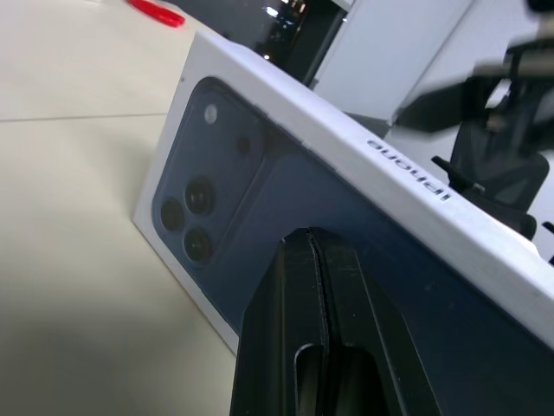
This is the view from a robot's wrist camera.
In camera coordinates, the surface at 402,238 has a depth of 9.0 centimeters.
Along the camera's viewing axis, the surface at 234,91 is 11.9 centimeters out.
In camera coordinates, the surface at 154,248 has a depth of 16.7 centimeters.
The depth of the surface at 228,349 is 14.2 centimeters.
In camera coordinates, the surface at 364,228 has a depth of 9.5 centimeters.
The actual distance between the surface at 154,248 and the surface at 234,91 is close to 8.9 centimeters.
